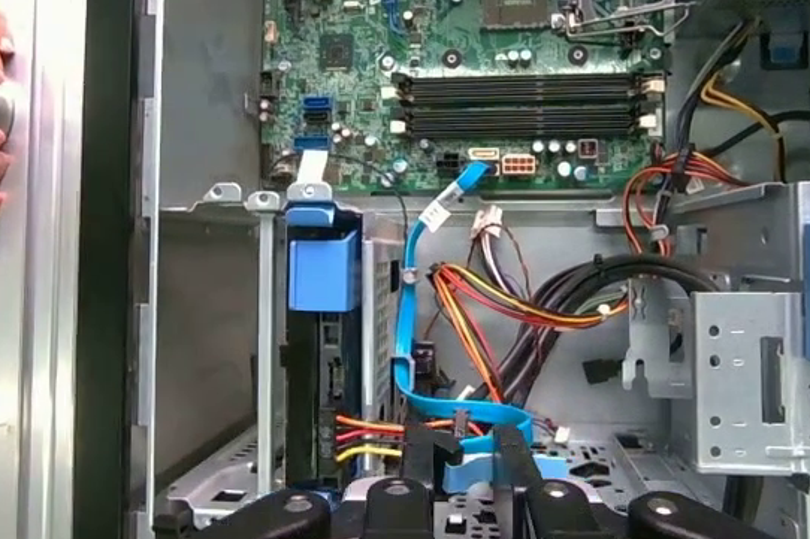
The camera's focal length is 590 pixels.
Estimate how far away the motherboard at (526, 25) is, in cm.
35.3
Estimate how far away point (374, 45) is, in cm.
36.7
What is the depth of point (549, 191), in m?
0.356
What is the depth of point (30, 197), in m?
0.412
